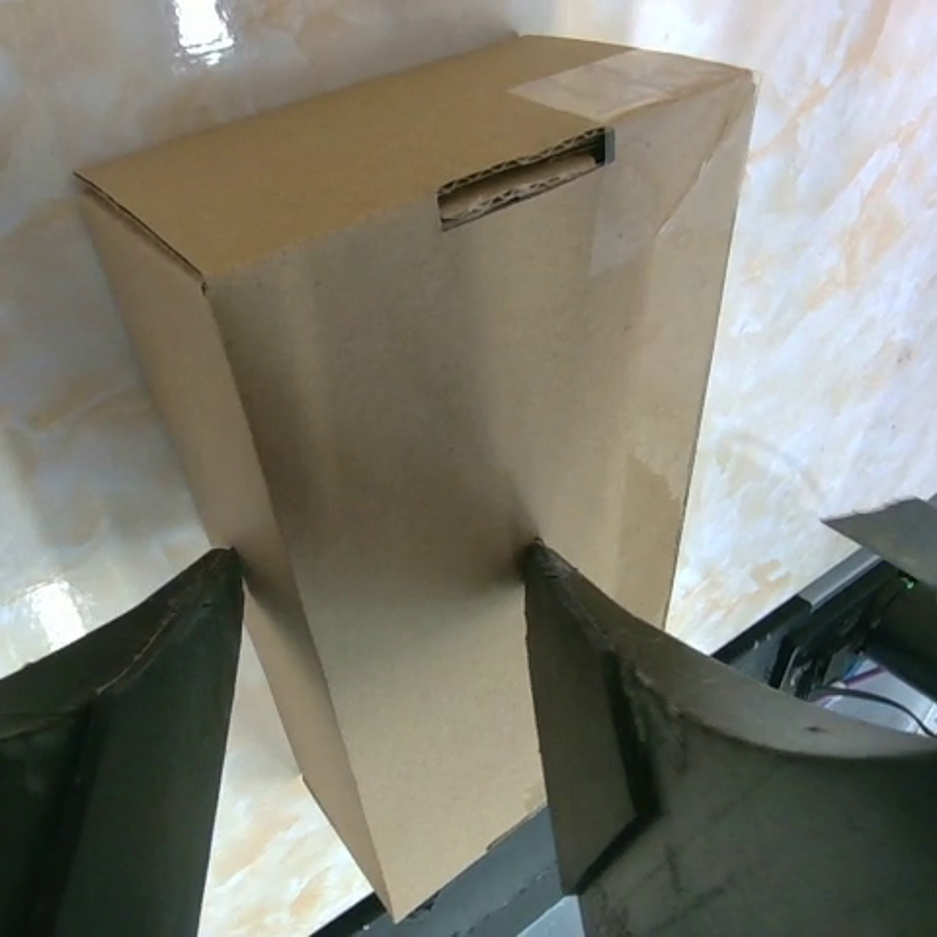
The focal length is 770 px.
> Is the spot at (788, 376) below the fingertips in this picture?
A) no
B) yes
A)
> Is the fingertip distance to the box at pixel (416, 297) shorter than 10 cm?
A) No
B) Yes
B)
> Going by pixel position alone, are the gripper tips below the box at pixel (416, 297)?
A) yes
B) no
A)
